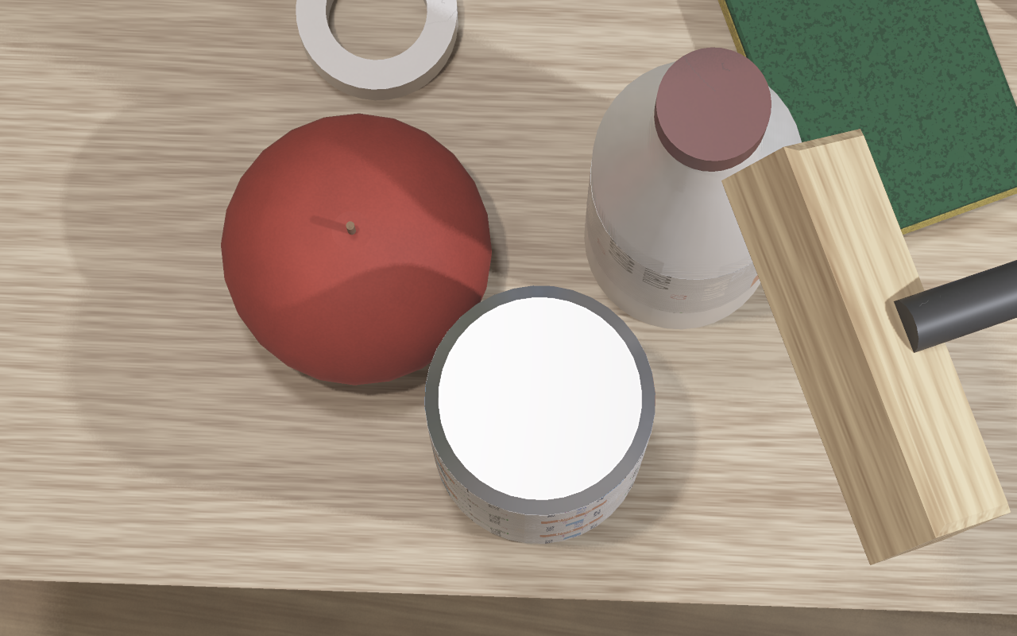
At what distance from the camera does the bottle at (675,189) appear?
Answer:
Depth: 1.10 metres.
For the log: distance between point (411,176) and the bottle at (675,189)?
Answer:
Around 0.13 metres, point to point.
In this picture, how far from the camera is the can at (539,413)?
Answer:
Approximately 1.14 metres.
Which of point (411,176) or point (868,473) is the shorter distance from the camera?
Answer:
It looks like point (868,473) is nearer.
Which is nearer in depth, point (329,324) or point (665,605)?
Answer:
Point (329,324).
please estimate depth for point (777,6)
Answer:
Somewhere near 1.26 metres.
